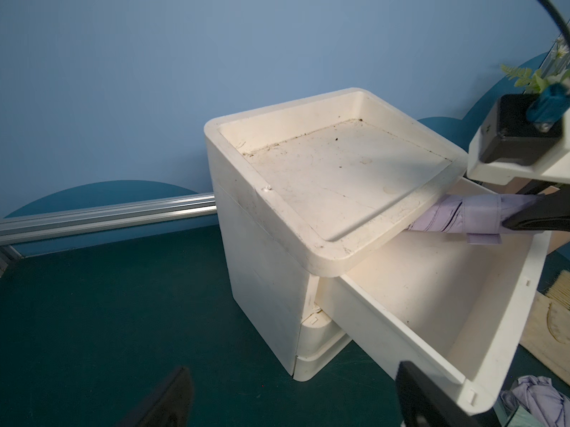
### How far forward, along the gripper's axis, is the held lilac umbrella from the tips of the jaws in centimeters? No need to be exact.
15 centimeters.

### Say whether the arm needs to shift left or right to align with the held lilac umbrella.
Right.

